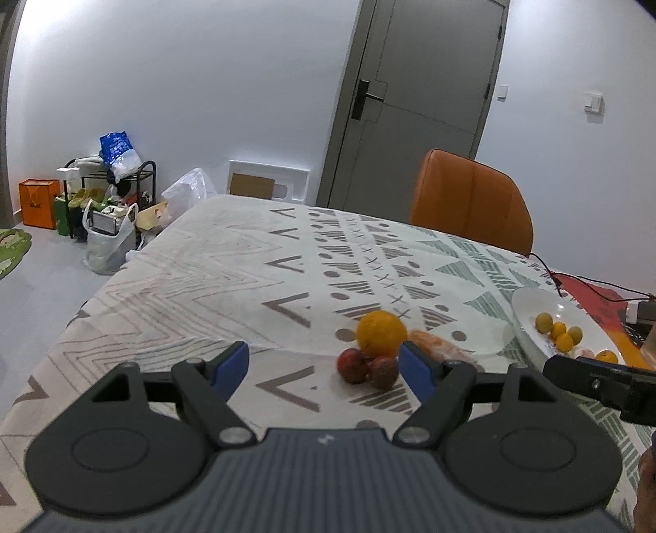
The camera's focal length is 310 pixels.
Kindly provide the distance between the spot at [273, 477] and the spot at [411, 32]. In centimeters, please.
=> Approx. 188.5 cm.
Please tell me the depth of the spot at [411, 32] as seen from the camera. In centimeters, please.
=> Approx. 124.5 cm.
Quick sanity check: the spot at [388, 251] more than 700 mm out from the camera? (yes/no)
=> No.
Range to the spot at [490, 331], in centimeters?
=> Approx. 30.8 cm.
